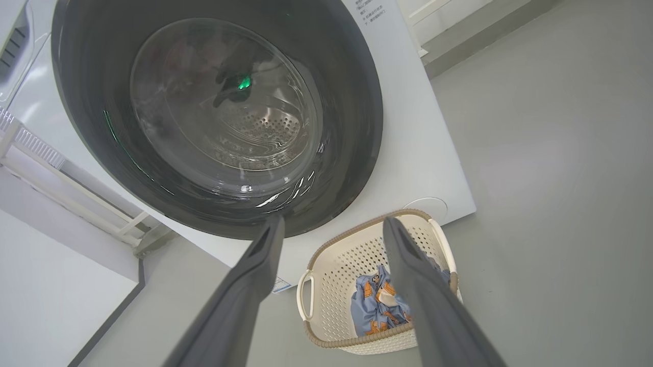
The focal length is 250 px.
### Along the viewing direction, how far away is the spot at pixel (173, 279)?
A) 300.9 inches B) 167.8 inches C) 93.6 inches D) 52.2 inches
D) 52.2 inches

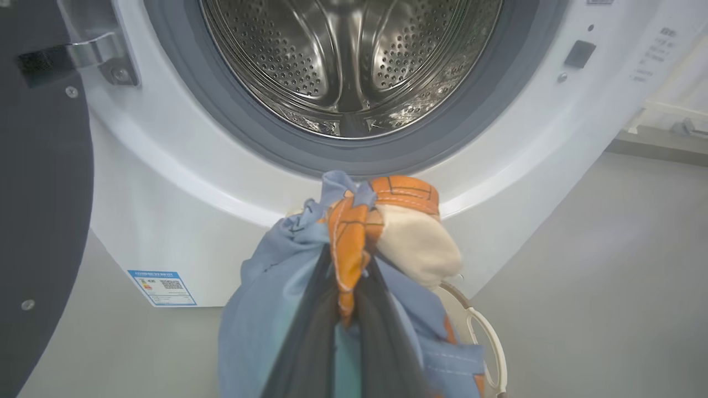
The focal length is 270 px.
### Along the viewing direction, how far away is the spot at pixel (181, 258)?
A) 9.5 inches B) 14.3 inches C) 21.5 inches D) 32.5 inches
B) 14.3 inches

